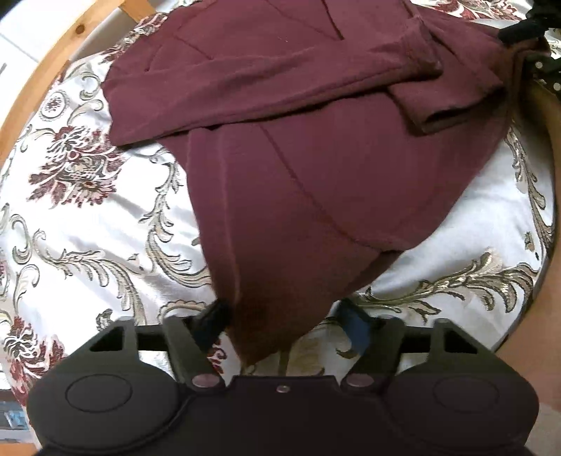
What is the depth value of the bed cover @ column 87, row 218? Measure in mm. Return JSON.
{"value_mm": 217}
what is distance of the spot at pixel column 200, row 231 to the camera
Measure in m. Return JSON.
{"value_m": 0.183}
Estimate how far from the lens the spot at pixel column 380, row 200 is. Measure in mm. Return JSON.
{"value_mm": 159}
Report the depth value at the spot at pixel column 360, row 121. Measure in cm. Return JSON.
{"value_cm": 17.3}
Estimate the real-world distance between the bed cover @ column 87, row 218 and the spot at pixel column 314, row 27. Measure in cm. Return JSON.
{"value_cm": 32.2}
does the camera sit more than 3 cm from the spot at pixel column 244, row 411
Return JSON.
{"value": true}
